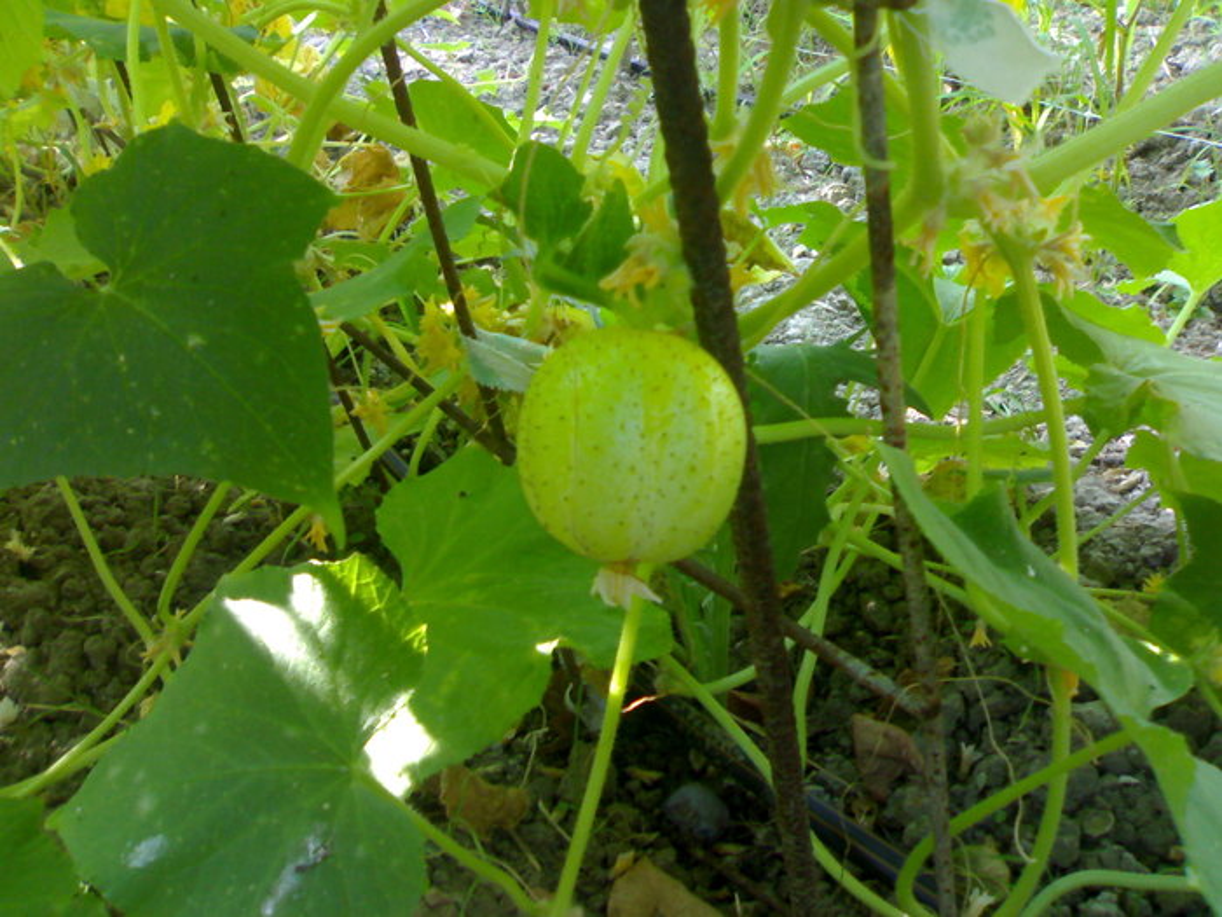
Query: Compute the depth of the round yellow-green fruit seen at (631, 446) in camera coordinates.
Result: 450 mm
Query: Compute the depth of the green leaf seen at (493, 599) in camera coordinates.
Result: 634 mm
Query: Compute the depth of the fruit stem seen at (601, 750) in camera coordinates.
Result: 574 mm
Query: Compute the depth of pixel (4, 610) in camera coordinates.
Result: 840 mm
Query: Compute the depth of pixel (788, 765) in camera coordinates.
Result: 567 mm
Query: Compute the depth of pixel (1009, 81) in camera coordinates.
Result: 429 mm
